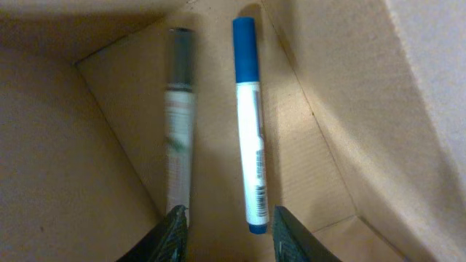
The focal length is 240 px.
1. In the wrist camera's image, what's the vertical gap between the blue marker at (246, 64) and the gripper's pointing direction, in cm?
Up: 4.8 cm
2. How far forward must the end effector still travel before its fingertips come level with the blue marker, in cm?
7.5 cm
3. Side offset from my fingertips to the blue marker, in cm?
Right: 0.9 cm
